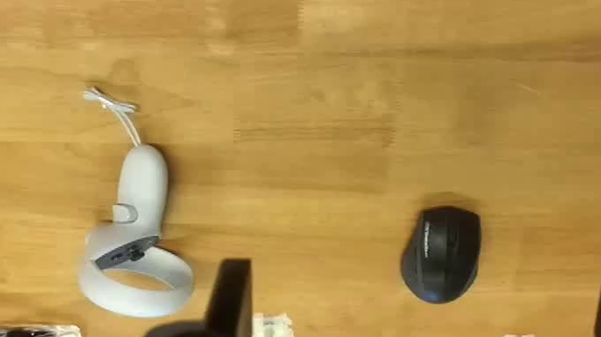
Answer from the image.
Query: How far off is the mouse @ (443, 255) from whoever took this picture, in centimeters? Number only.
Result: 56.5
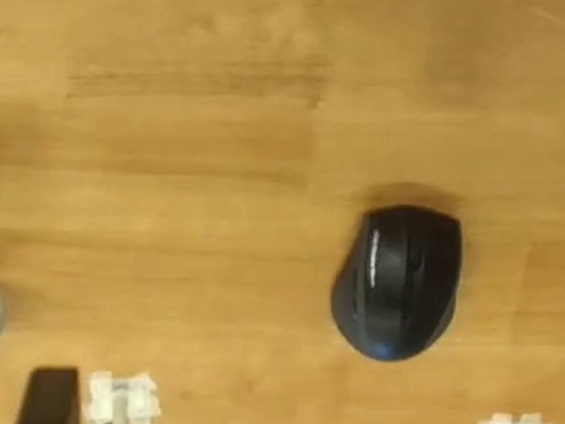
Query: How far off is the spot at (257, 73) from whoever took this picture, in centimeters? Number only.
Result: 54.0
